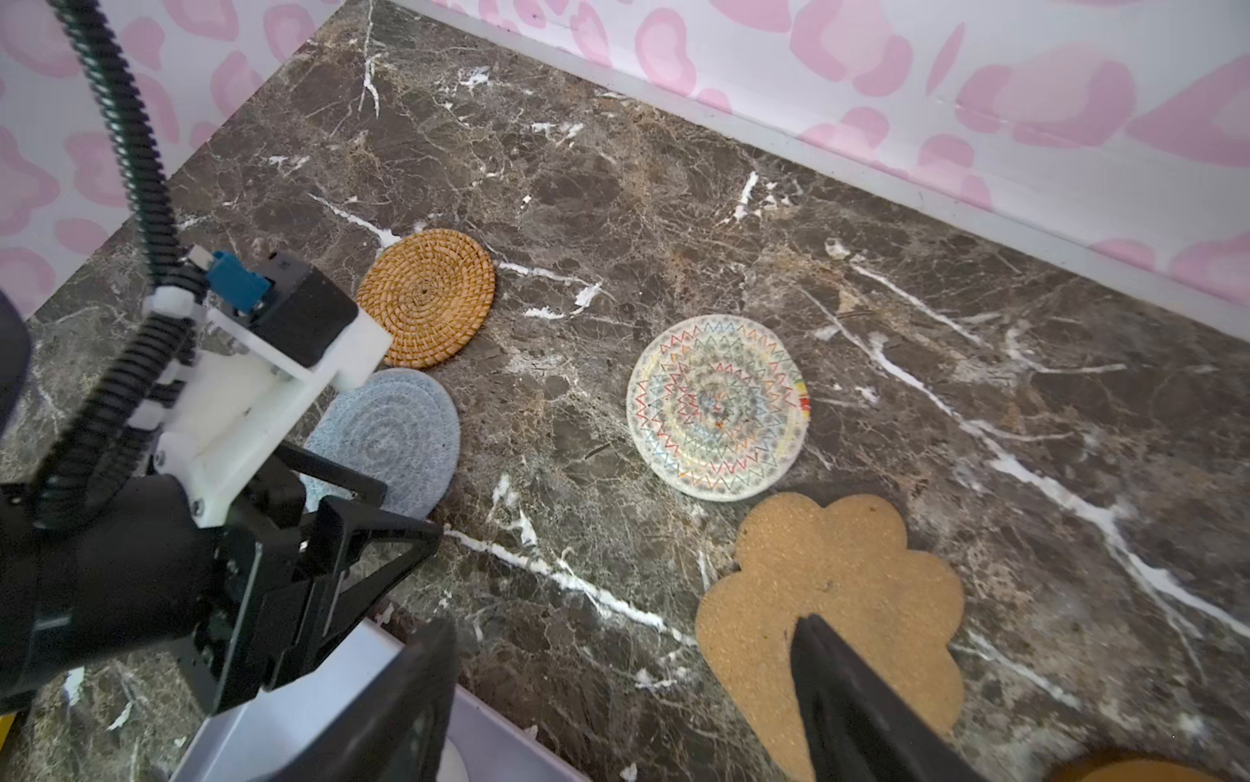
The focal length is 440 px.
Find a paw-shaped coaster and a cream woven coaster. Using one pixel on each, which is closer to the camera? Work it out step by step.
Paw-shaped coaster: at (831, 596), depth ≈ 21.7 cm
Cream woven coaster: at (717, 406), depth ≈ 25.7 cm
Depths: 21.7 < 25.7
Closer to the camera: paw-shaped coaster
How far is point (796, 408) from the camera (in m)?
0.248
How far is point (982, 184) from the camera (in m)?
0.286
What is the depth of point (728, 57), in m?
0.322
